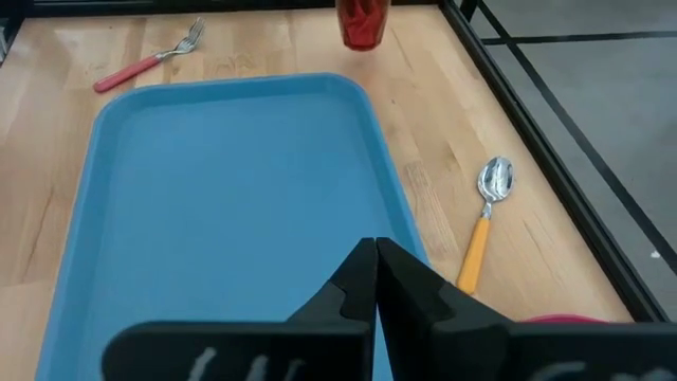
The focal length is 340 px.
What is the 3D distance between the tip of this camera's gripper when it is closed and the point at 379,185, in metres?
0.305

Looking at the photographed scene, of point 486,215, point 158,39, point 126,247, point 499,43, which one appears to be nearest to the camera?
point 126,247

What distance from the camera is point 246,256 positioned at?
352 mm

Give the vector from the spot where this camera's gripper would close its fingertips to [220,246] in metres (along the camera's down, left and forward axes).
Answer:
(0.037, 0.135, 0.247)

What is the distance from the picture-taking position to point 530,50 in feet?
6.892

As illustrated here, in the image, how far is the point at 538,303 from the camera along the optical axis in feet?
1.155

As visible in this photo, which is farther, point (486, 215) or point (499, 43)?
point (499, 43)

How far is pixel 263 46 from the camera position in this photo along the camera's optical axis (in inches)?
21.56

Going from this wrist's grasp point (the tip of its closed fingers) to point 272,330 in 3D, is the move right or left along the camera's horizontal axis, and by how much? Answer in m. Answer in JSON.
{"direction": "left", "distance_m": 0.017}

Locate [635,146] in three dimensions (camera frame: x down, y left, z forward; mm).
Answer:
(-235, -1502, 1727)

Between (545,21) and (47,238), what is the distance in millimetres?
2832

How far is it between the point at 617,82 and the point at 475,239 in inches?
91.14

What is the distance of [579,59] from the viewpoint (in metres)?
2.096

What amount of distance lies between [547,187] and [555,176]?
1.8 cm

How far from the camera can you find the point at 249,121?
0.454 metres

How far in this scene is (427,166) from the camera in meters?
0.439

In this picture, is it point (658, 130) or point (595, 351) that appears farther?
point (658, 130)

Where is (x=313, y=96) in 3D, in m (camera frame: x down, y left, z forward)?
(-0.137, 0.038, 0.489)

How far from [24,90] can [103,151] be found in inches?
7.37

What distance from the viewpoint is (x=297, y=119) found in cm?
46.4

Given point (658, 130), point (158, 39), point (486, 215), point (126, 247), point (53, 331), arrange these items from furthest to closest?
1. point (658, 130)
2. point (158, 39)
3. point (486, 215)
4. point (126, 247)
5. point (53, 331)

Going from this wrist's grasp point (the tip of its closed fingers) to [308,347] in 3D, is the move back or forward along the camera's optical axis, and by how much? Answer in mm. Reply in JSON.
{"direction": "back", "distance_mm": 74}

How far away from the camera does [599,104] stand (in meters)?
1.883

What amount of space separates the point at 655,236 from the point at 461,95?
151.4 cm

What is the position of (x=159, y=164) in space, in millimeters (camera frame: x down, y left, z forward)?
(-33, 215, 406)

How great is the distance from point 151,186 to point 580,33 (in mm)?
2784
